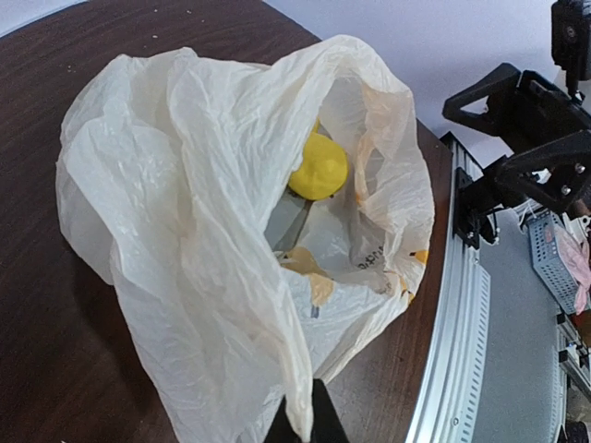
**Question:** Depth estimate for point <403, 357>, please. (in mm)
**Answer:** 318 millimetres

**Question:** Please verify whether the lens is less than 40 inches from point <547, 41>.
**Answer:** Yes

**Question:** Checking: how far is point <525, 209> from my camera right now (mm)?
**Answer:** 683 millimetres

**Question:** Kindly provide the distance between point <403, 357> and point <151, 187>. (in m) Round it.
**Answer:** 0.31 metres

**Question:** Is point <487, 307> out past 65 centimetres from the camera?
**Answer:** No

